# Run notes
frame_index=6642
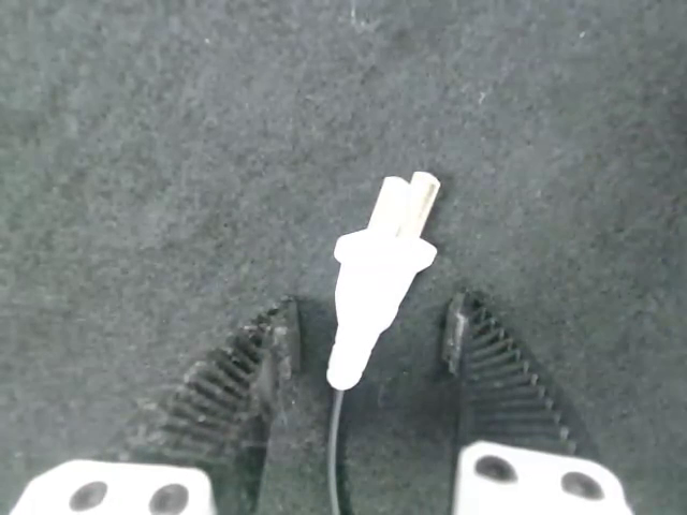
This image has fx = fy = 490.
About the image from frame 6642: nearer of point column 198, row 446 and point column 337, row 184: point column 198, row 446
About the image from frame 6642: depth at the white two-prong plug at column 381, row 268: 10.0 centimeters
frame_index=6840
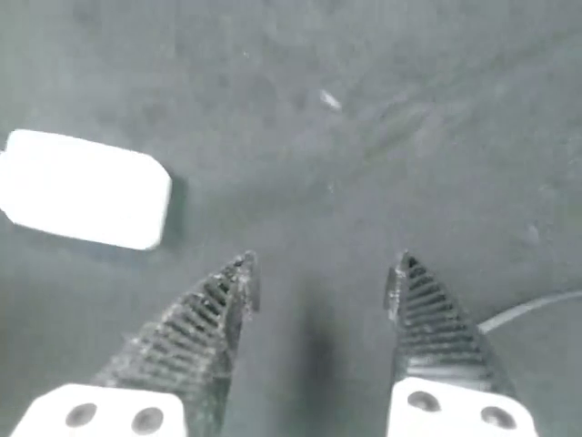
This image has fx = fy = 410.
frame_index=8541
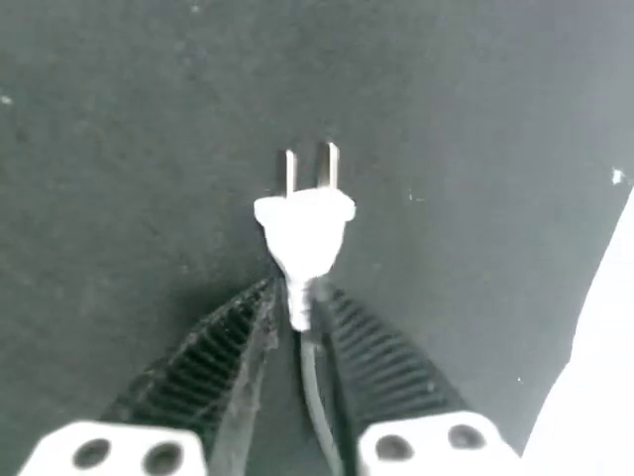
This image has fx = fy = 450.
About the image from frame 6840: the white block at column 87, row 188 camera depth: 14.8 centimeters
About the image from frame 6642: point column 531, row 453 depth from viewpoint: 7.7 centimeters
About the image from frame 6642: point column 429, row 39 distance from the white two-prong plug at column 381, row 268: 4.9 centimeters
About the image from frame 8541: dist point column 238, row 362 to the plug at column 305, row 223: 4.2 centimeters
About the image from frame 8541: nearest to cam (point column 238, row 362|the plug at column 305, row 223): point column 238, row 362
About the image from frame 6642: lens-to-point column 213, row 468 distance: 7.7 centimeters
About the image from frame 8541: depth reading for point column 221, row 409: 8.2 centimeters
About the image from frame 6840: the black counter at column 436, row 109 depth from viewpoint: 18.1 centimeters
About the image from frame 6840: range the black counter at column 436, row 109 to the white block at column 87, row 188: 14.5 centimeters
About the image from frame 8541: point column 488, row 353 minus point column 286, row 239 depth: 9.5 centimeters
